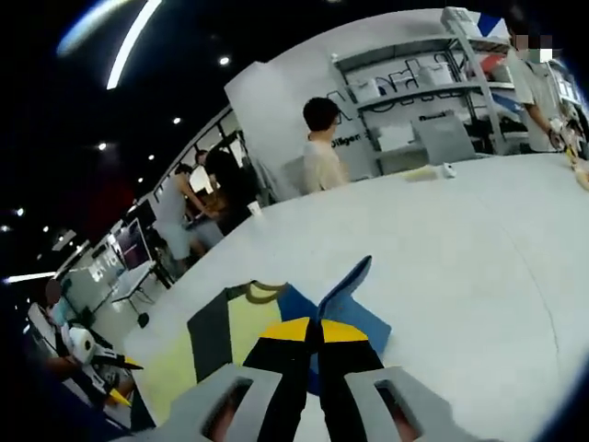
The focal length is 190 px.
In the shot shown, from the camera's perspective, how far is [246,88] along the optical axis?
2.30 m

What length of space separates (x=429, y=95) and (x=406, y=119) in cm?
49.7

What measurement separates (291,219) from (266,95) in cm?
244.4

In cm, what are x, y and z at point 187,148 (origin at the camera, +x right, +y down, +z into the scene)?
(-302.5, -208.7, 403.1)

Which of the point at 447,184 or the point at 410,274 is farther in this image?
the point at 447,184

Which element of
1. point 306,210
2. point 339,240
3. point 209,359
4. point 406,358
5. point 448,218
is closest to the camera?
point 406,358

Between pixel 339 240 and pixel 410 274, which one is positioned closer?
pixel 410 274

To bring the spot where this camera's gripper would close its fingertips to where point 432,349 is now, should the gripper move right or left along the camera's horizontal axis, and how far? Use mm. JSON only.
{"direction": "right", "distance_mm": 155}

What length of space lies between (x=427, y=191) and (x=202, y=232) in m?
2.69

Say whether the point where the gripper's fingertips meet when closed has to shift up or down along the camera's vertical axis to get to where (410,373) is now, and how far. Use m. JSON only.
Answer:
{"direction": "down", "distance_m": 0.123}

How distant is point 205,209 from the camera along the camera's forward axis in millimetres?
2134

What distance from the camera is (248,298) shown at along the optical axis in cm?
44.6

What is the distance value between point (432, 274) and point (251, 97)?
310.1 centimetres

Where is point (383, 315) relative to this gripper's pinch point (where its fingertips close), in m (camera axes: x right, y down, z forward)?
(0.113, 0.080, 0.143)

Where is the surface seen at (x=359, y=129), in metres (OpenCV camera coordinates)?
(0.711, -1.316, 2.243)

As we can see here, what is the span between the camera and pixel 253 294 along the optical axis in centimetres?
45.3

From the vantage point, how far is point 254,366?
6.1cm

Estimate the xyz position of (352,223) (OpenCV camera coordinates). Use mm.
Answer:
(148, -21, 601)

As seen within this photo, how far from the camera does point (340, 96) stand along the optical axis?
212.3 cm

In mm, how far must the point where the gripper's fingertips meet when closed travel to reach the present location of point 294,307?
256

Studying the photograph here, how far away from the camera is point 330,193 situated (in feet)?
3.25

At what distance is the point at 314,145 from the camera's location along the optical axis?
1088mm

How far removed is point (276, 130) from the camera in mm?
2533

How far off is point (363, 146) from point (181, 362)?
2731 mm

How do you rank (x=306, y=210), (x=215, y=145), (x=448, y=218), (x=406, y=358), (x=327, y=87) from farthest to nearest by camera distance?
(x=215, y=145)
(x=327, y=87)
(x=306, y=210)
(x=448, y=218)
(x=406, y=358)

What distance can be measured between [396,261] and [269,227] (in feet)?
2.09

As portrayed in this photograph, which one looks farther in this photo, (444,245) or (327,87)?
(327,87)
